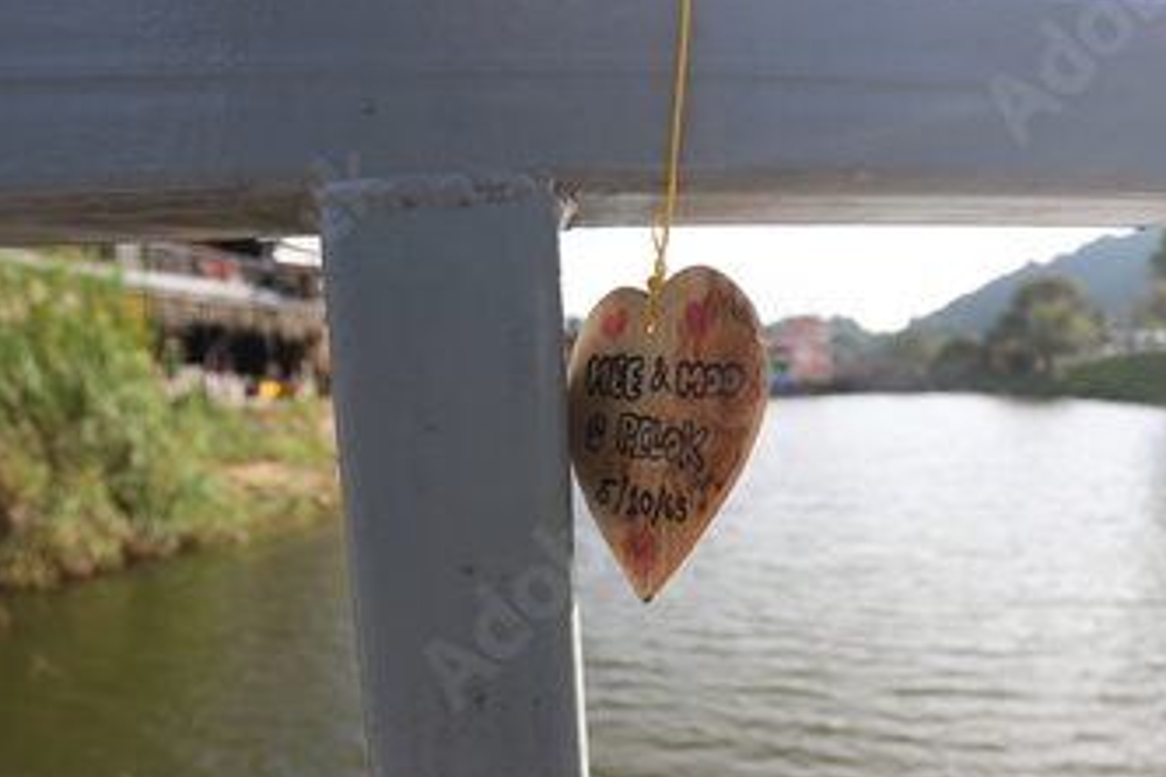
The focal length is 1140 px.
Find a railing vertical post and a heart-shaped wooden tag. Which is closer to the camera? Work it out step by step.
Railing vertical post: pixel (467, 617), depth ≈ 25.5 cm
Heart-shaped wooden tag: pixel (663, 418), depth ≈ 29.0 cm
Compare the depths: 25.5 < 29.0
Answer: railing vertical post
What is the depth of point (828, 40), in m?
0.257
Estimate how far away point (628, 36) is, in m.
0.248
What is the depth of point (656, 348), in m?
0.291
